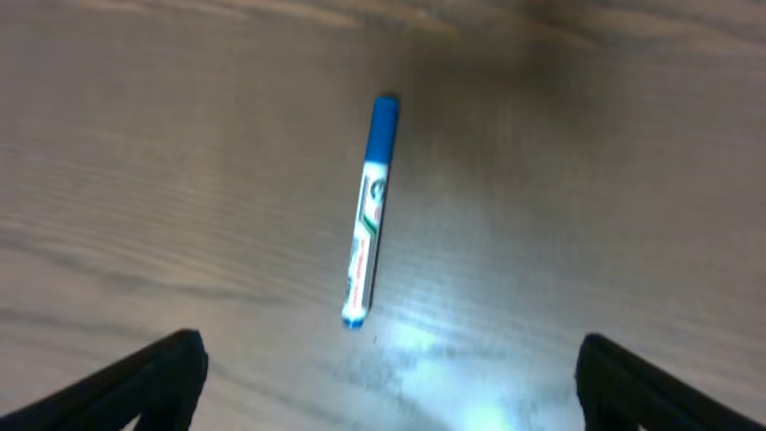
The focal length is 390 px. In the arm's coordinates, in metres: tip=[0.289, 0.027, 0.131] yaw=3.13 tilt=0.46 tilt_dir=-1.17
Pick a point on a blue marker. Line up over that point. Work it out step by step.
Blue marker: at (378, 155)
Spot straight below the gripper: (429, 263)
Gap right in the image ≈ -0.030 m
Gap up in the image ≈ 0.065 m
Image right, in the arm's axes = (cos(yaw), sin(yaw)) = (cos(3.13), sin(3.13)) = (-1.000, 0.012)
Image up, in the arm's axes = (-sin(yaw), cos(yaw)) = (-0.012, -1.000)
Move = gap right * image right + gap up * image up = -0.030 * (-1.000, 0.012) + 0.065 * (-0.012, -1.000) = (0.029, -0.065) m
Goal = tip + move = (0.289, 0.027) + (0.029, -0.065) = (0.318, -0.038) m
Length of the move = sqrt(0.029^2 + (-0.065)^2) = 0.071 m
Lined up before the move (within 0.02 m)? 0.071 >= 0.02, so no
